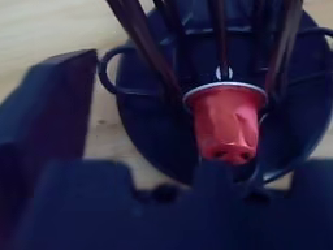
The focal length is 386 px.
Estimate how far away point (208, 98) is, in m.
0.153
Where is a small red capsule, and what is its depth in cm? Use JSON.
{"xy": [222, 120], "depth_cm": 14.9}
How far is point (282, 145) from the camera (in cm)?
17.8
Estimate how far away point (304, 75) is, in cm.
18.7
